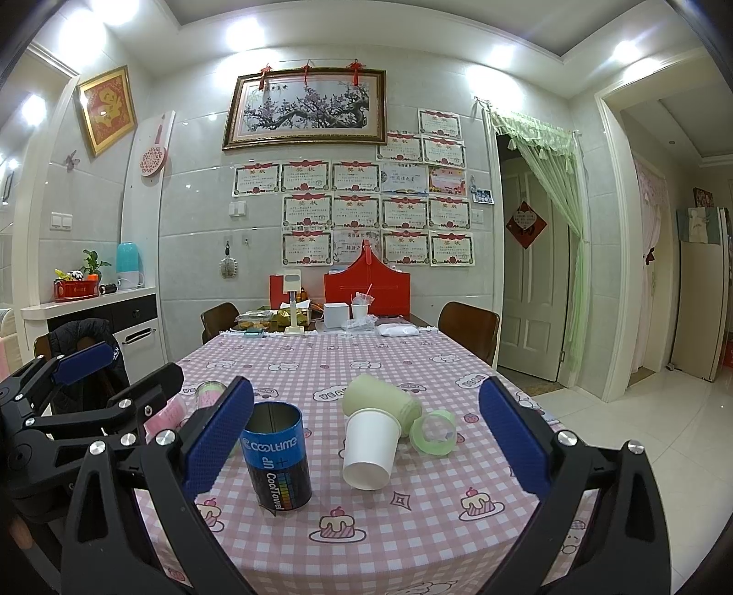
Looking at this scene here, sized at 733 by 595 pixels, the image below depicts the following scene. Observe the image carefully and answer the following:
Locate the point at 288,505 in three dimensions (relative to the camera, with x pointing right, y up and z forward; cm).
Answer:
(-7.7, -20.9, 22.5)

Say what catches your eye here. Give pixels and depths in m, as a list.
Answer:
- pale green cup [376, 397]: 0.387 m
- white paper cup [370, 446]: 0.283 m

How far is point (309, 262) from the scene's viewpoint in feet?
4.898

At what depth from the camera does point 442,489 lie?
265 mm

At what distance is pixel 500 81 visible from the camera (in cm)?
144.3

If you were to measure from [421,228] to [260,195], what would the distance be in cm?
91.5

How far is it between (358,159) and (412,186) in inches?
13.37

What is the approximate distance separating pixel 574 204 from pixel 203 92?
273.0 cm

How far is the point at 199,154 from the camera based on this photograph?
1.336 m

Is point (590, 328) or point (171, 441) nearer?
point (171, 441)

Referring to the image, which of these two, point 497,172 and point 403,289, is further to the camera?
point 497,172

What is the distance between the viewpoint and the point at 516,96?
146.9 centimetres

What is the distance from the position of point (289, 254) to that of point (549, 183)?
5.845 ft

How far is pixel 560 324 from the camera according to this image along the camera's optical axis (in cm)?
191.8

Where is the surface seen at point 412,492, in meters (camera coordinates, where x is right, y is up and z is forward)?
(0.054, -0.221, 0.267)

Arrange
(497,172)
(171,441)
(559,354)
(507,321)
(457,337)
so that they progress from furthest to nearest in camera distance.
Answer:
1. (507,321)
2. (559,354)
3. (497,172)
4. (457,337)
5. (171,441)

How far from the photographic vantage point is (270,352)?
0.783 meters

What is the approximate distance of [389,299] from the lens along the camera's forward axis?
4.419 feet
